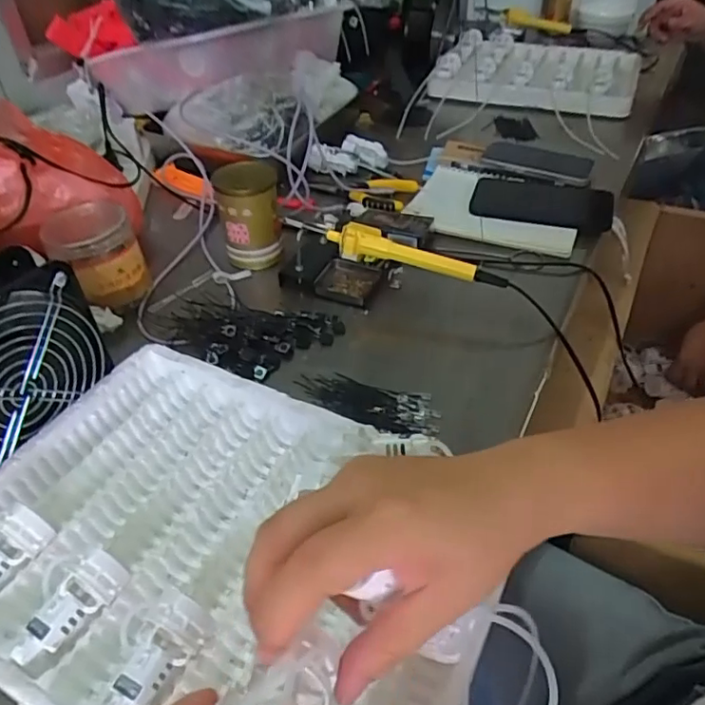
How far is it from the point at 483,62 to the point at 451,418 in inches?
27.50

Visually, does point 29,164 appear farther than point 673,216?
No

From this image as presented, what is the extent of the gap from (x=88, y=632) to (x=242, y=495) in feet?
0.431

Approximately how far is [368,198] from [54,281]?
0.432 m

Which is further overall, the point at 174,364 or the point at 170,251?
the point at 170,251

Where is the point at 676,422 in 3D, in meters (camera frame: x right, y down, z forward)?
(0.186, 0.040, 0.336)

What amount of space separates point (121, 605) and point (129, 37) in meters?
0.715

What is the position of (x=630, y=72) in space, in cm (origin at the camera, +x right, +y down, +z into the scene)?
(51.0, -51.4, 107.0)

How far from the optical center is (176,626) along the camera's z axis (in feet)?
1.042

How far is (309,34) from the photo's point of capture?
2.746 feet

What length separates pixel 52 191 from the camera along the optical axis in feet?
1.864

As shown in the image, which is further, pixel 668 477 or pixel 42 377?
pixel 42 377

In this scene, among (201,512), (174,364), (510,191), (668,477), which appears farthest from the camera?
(510,191)

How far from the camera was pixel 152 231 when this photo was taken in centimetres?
89.6

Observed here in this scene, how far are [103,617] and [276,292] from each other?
38.4 cm

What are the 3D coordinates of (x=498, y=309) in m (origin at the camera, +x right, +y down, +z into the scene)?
(0.159, -0.047, 0.634)

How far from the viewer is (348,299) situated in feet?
1.999

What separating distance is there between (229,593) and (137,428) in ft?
0.527

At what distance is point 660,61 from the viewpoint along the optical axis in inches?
44.80

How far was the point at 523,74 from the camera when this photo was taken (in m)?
0.985

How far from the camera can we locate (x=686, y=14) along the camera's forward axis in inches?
39.42

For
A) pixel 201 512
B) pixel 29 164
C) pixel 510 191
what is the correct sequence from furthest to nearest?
pixel 510 191 > pixel 29 164 > pixel 201 512

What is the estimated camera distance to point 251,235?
634mm
